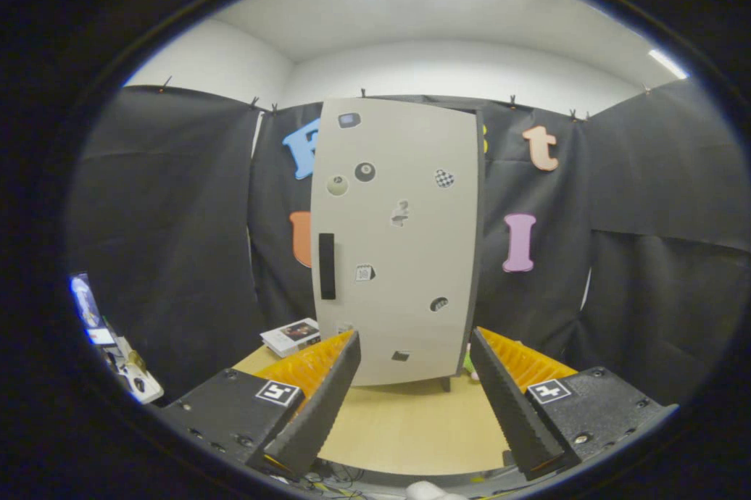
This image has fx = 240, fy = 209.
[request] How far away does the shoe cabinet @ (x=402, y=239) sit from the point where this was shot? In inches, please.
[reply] 19.5 in.
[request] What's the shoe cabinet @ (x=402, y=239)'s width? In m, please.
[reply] 0.373 m.
